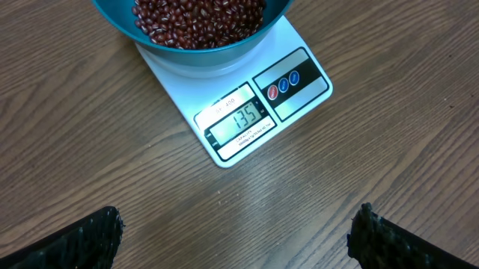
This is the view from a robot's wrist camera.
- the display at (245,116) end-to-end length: 0.051 meters
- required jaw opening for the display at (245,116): 0.020 meters
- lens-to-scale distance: 0.249 meters
